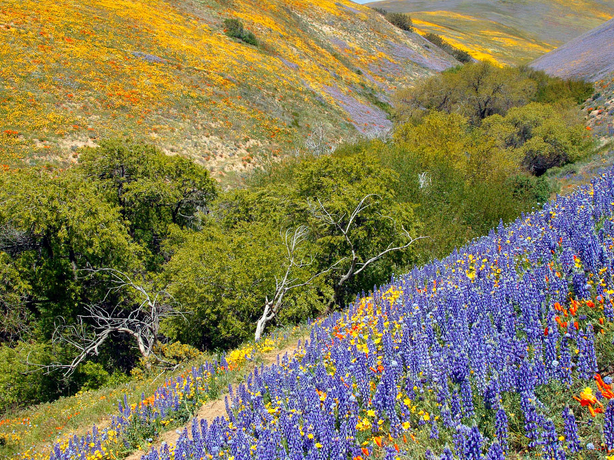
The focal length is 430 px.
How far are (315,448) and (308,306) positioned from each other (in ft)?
37.9

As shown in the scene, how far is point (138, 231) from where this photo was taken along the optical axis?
2084cm

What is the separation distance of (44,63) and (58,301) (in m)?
23.1

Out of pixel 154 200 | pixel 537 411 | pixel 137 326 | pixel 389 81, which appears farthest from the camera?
pixel 389 81

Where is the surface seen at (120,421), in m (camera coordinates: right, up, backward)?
(-3.81, -3.92, -8.74)

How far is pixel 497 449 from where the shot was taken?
2.95 meters

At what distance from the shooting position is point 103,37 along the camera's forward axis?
38516 millimetres

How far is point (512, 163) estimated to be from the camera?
29.2 meters

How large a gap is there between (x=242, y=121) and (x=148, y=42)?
44.2 feet

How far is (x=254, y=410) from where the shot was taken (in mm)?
6466

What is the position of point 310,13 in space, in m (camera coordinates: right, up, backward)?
(0.40, 33.75, -67.86)

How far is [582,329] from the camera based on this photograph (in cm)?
415

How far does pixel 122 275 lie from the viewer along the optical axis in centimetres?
1759

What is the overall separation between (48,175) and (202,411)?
53.6 ft

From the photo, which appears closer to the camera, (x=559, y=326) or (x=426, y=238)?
(x=559, y=326)

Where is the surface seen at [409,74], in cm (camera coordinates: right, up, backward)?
(1469, 2241, -6311)

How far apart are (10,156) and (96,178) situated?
9.07 metres

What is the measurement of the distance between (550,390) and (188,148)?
30.7 meters

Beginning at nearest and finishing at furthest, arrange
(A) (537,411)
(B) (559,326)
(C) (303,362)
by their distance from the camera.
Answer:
1. (A) (537,411)
2. (B) (559,326)
3. (C) (303,362)

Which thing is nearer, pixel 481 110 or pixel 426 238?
pixel 426 238

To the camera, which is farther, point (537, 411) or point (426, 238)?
point (426, 238)

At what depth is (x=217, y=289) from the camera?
603 inches

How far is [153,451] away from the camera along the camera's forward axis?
5866mm
